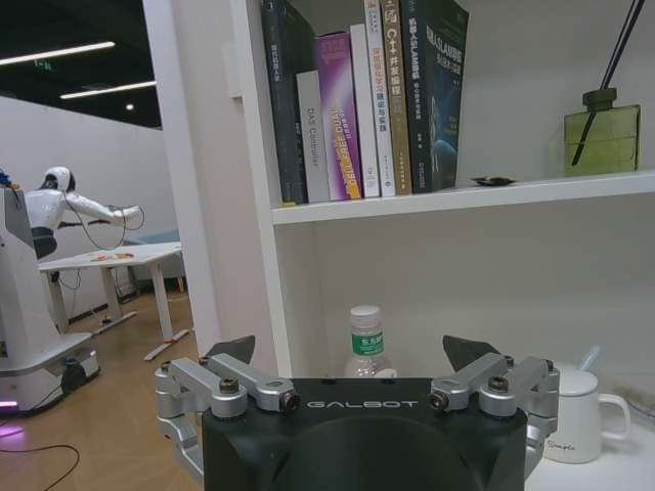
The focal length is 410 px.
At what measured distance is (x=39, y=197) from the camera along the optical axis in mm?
2452

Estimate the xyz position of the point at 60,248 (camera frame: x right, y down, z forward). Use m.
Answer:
(-2.493, -0.013, 3.726)

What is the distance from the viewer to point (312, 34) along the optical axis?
580 millimetres

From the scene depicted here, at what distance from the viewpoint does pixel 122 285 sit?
4618 millimetres

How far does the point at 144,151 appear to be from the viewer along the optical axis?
198.71 inches

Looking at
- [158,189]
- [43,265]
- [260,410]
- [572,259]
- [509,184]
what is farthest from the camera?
[158,189]

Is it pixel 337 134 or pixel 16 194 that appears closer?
pixel 337 134

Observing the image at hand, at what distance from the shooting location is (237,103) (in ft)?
2.269

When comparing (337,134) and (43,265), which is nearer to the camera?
(337,134)

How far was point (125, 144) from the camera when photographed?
15.526 ft

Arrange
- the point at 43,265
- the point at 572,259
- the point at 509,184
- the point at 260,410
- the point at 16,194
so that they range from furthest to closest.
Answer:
1. the point at 43,265
2. the point at 16,194
3. the point at 572,259
4. the point at 509,184
5. the point at 260,410

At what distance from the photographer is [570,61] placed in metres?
0.594

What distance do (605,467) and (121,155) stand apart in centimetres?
518.0

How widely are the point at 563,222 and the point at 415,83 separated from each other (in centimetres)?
35.7

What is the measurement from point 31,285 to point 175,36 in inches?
86.96

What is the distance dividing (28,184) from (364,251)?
12.951ft

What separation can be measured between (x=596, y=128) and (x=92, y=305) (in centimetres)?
452.6

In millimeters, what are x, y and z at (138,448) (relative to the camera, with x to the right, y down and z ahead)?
(-860, 905, 1811)

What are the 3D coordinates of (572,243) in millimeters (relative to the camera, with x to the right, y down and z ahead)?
(391, -9, 639)

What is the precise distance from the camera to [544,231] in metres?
0.642

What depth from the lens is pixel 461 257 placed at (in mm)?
672

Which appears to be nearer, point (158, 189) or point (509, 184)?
point (509, 184)

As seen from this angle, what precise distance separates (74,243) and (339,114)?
13.736 feet
